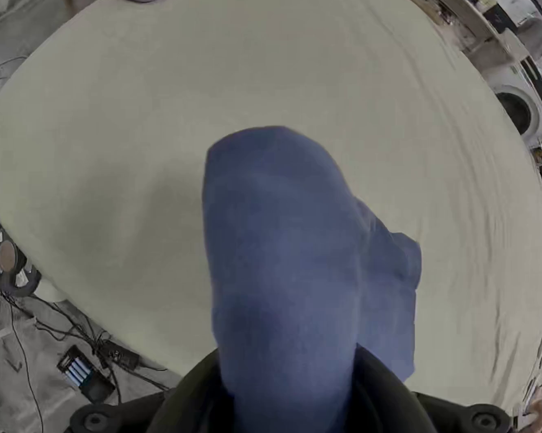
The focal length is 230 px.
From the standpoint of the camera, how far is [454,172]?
0.905 ft

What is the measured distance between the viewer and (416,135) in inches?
10.29

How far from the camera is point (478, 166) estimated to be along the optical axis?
0.314m

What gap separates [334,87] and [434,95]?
0.724ft

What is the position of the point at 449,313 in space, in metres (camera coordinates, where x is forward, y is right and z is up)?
(0.233, 0.242, -0.130)

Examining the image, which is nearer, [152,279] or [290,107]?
[152,279]

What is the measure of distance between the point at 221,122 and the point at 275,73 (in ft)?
0.324

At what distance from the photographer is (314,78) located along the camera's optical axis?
0.846 ft

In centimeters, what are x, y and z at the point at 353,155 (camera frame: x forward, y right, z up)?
(23.5, 8.8, 6.7)

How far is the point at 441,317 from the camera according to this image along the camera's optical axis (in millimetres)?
227

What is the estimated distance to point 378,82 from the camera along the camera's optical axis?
0.856 ft

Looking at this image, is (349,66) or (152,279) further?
(349,66)

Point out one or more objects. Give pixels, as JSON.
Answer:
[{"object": "blue cloth", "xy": [276, 254]}]

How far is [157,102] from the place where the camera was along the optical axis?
0.709ft

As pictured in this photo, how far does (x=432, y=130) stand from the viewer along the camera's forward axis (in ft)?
0.908

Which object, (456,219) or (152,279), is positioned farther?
(456,219)

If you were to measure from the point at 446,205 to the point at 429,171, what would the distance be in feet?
0.178
